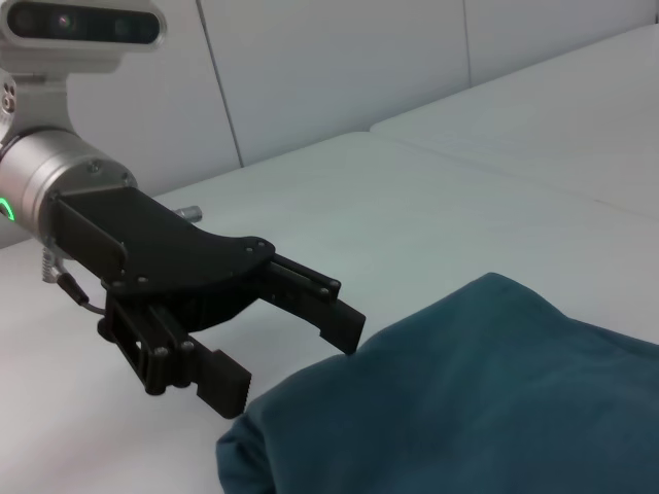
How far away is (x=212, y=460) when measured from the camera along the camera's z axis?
0.352 meters

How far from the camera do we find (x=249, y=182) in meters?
0.813

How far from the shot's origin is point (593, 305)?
0.406 metres

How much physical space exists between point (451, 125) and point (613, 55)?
35.5cm

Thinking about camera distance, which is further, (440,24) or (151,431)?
(440,24)

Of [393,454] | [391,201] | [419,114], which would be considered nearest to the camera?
[393,454]

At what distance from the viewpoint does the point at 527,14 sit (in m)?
1.024

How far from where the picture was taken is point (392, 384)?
0.372 metres

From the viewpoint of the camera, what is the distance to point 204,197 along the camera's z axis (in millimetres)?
801

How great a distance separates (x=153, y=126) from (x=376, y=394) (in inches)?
22.54

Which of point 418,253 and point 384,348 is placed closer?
point 384,348

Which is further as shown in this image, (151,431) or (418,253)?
(418,253)

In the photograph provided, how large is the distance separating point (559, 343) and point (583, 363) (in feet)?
0.074

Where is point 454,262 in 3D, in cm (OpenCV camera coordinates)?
(9.4, 1.0, 49.5)

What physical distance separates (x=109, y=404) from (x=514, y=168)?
0.447 m

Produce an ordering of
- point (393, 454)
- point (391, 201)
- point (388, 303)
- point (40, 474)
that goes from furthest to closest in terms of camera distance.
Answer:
point (391, 201), point (388, 303), point (40, 474), point (393, 454)

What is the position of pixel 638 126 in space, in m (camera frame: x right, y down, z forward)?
(0.326, -0.134, 0.678)

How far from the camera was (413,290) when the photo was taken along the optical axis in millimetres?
471

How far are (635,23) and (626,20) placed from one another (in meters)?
0.027

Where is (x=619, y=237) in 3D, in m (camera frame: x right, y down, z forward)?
(0.214, -0.010, 0.475)

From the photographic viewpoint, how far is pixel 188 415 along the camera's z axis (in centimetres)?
39.3

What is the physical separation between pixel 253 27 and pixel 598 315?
23.99 inches

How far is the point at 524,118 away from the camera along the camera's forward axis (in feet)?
2.591
